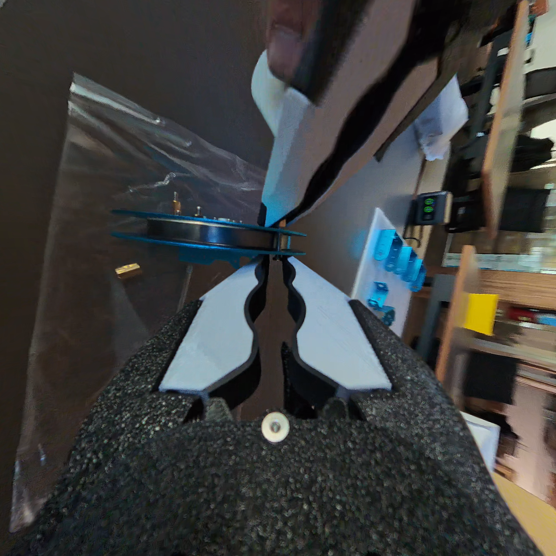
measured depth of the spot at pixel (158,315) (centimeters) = 19.7
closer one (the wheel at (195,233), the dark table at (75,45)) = wheel
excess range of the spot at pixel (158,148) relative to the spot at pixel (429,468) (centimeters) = 13.8
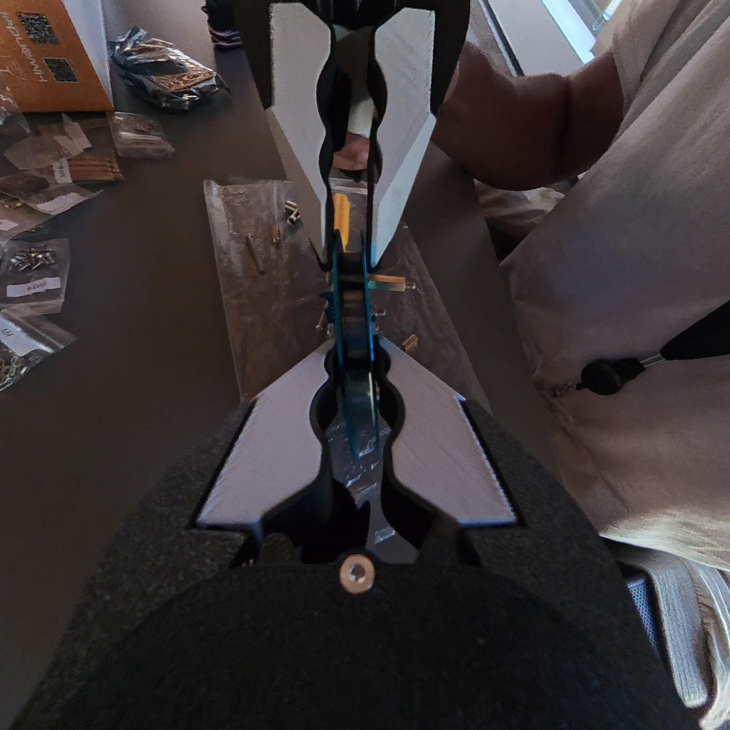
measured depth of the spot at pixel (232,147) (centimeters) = 30.7
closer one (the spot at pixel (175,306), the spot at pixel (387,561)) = spot at pixel (387,561)
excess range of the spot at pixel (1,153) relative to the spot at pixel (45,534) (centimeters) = 8.6
